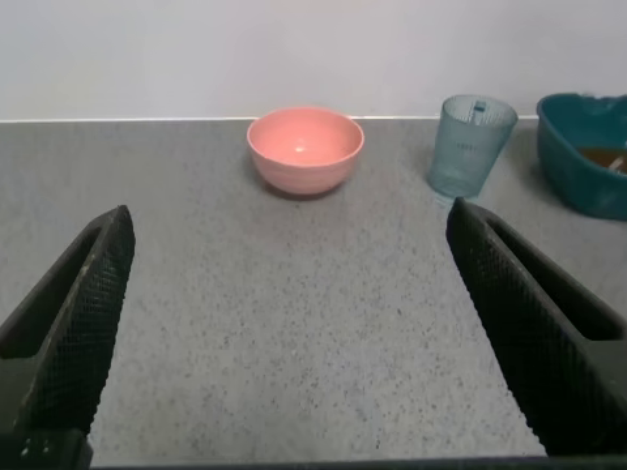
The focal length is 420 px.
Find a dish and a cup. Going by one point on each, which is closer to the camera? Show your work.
Dish: at (621, 156), depth ≈ 59.5 cm
Cup: at (472, 144), depth ≈ 49.9 cm
Depths: 49.9 < 59.5
Closer: cup
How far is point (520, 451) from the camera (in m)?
0.324
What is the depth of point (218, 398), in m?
0.359
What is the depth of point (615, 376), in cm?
6.6
